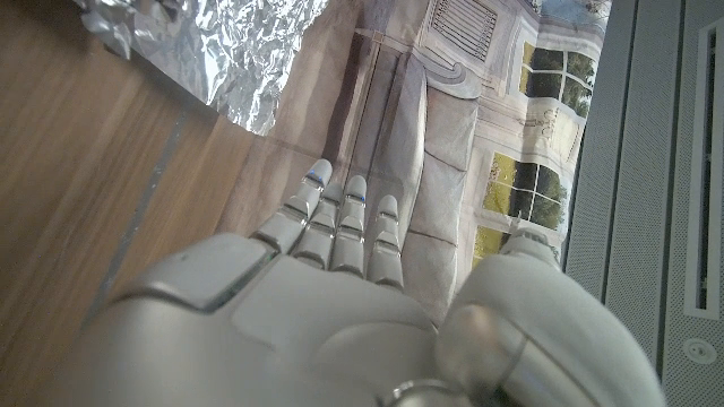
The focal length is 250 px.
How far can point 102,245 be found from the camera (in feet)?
0.758

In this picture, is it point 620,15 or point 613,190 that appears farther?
point 620,15

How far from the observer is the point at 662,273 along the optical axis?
99.7 cm

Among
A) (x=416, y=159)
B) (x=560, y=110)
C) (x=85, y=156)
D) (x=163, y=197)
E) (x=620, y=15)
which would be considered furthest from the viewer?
(x=620, y=15)

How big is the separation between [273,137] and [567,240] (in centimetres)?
153.7

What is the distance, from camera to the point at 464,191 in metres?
0.672

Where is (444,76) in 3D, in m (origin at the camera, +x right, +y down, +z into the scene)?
(0.205, -0.333, 0.665)

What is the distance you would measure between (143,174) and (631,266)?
161.7cm

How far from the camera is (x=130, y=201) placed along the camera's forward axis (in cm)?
24.7

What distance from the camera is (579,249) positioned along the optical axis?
1283 millimetres

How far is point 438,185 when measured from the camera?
0.633 m

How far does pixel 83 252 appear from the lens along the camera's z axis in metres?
0.213

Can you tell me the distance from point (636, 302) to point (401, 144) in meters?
1.222

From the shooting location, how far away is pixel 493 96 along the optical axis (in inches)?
28.03

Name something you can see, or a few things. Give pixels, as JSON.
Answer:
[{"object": "foil", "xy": [221, 46]}]

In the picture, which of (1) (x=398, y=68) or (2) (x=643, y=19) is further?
(2) (x=643, y=19)

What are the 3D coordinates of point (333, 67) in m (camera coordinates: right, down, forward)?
(-0.080, -0.323, 0.605)

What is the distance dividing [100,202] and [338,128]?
1.472 ft
